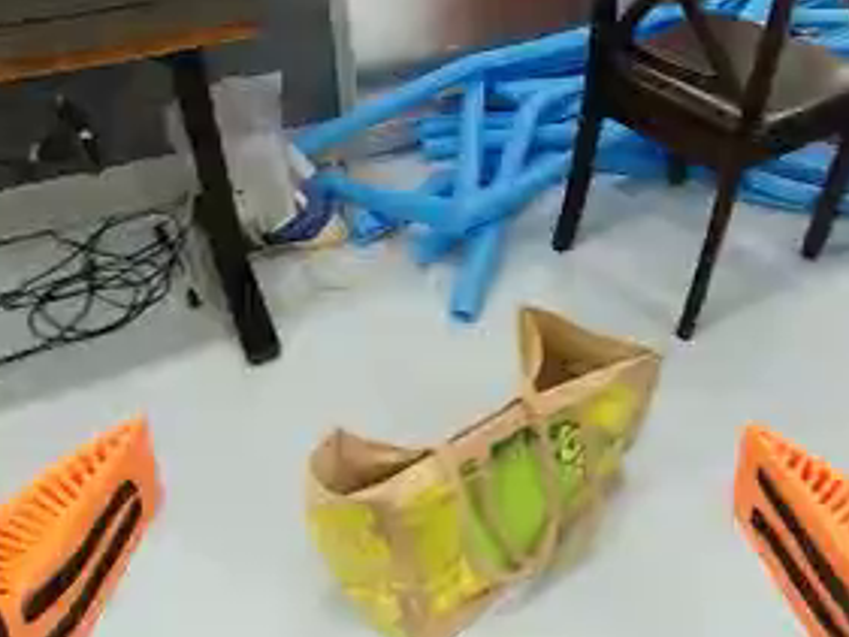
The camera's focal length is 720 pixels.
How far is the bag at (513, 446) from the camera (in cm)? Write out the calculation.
True span ≈ 51.8 cm
Endpoints: (336, 576), (649, 348)
Apparent span = √((649 − 336)² + (576 − 348)²) = 387 px
Distance = focal length × true span / apparent span = 720 × 51.8 / 387 = 96.4 cm
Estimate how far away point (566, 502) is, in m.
1.03
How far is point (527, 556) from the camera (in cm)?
102.4
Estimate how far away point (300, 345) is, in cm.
141.8
